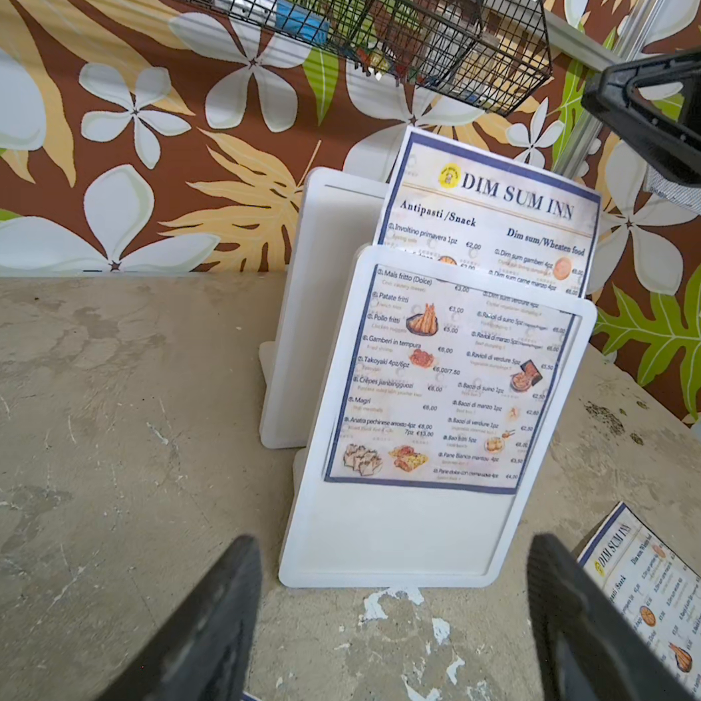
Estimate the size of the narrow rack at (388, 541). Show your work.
Real size ≈ 21.8 cm
Edges: (398, 586), (480, 271)
Size in the image = √((480 - 398)² + (586 - 271)²) = 325 px
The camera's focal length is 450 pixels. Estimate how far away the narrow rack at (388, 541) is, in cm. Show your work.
Depth = focal length · real size / size in the image = 450 · 21.8 / 325 = 30.2 cm
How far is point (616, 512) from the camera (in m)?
0.465
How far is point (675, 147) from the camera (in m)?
0.225
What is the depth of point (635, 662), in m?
0.062
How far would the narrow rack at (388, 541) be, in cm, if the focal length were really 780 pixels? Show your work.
Depth = focal length · real size / size in the image = 780 · 21.8 / 325 = 52.3 cm
